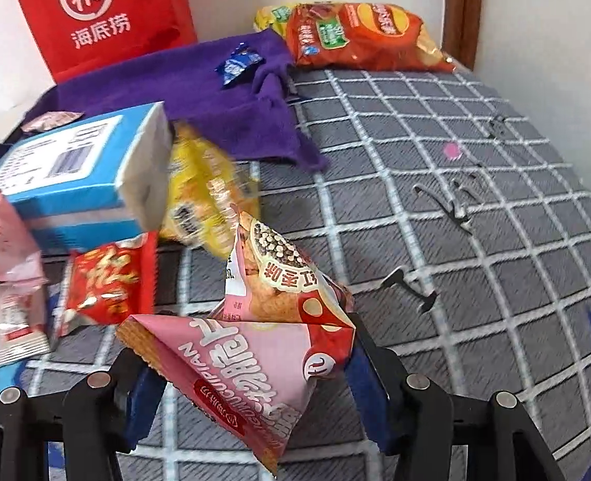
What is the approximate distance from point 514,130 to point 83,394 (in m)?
0.362

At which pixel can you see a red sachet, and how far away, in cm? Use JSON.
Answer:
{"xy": [110, 281], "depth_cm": 14.2}

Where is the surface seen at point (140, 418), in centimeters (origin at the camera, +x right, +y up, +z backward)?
(-3.8, -4.6, -6.6)

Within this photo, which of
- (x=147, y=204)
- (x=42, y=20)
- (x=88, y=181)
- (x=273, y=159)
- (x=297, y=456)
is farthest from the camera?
(x=42, y=20)

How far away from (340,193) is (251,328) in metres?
0.133

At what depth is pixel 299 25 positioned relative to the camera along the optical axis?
303 mm

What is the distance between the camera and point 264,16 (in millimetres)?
373

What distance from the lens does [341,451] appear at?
0.352 ft

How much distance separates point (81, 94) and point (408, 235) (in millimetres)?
433

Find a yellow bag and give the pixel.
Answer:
(209, 194)

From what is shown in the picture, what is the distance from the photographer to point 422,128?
0.242m

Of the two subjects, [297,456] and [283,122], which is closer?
[297,456]

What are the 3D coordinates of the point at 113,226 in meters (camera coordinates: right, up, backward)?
(-0.101, 0.007, -0.158)

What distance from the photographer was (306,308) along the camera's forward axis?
91 mm

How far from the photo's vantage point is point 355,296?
156mm

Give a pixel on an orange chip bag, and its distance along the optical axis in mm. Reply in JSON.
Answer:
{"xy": [361, 38], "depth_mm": 300}

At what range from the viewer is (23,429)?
0.043m

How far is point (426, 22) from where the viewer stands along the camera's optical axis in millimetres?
465

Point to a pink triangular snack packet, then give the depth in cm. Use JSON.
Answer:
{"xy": [252, 371], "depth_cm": 8.2}

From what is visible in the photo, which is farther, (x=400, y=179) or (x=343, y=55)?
(x=343, y=55)

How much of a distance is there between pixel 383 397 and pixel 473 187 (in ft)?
0.580
